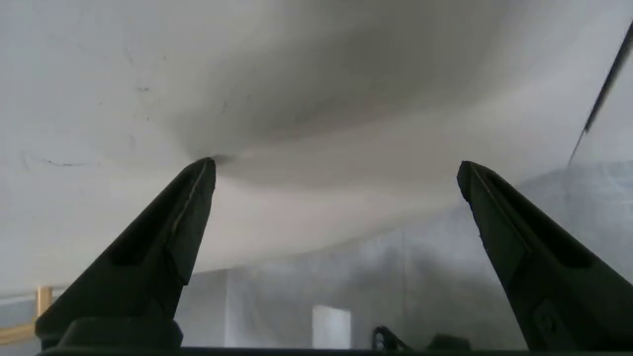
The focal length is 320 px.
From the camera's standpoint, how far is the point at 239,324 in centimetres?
91.7

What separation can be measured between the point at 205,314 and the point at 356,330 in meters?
0.417

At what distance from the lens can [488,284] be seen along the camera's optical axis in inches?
22.54

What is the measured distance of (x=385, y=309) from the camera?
681 mm

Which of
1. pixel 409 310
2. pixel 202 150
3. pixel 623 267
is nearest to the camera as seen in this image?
pixel 202 150

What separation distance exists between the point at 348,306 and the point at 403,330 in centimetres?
13.0

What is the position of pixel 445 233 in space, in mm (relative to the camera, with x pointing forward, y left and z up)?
(623, -252, -111)

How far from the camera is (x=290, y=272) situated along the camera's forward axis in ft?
2.754

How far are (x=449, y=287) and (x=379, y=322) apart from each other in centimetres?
17.2

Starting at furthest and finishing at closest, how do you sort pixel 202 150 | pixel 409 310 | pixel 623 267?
pixel 409 310 → pixel 623 267 → pixel 202 150

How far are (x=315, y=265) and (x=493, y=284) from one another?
1.287 feet

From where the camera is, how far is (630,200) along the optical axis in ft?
1.562

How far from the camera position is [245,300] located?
3.004 feet

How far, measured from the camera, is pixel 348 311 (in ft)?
2.391

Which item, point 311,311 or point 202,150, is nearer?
point 202,150

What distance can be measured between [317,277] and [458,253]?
336 millimetres

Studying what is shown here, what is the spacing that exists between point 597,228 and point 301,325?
0.634 meters

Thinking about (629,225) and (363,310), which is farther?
(363,310)

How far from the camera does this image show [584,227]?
502 millimetres

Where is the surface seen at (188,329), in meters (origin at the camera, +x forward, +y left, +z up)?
(0.842, 0.332, -0.402)

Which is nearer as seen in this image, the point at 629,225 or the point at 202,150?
the point at 202,150

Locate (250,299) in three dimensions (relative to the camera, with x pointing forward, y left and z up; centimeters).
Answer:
(90.2, 18.1, -34.3)

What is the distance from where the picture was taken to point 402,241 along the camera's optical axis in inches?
26.51
